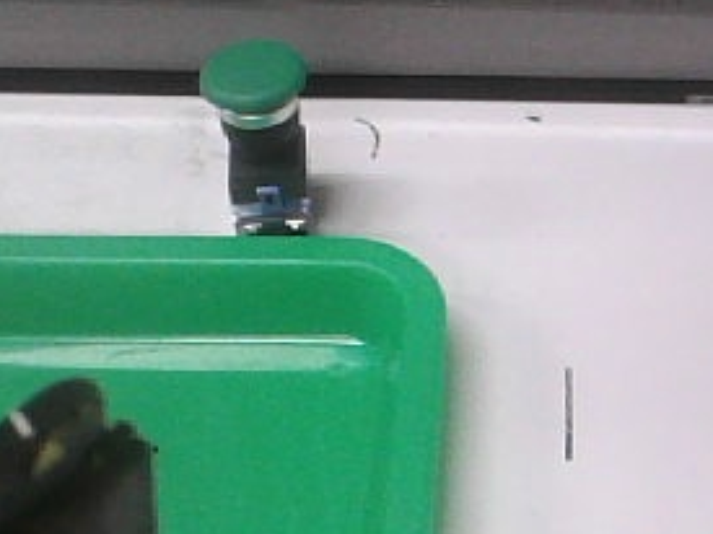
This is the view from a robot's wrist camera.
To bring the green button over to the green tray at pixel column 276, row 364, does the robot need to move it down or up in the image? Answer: down
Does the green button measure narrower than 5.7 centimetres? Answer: Yes
